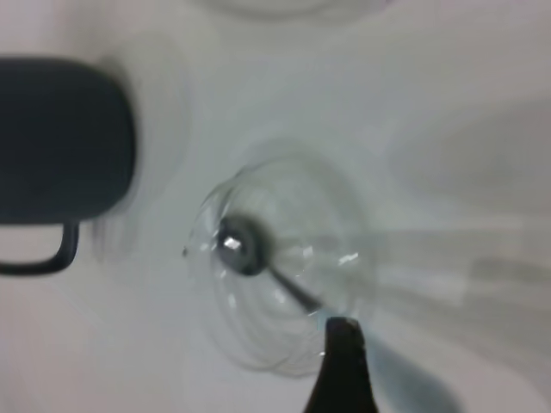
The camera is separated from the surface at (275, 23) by 21.0cm.
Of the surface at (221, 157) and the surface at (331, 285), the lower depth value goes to the surface at (331, 285).
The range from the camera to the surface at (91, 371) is 37.4cm.
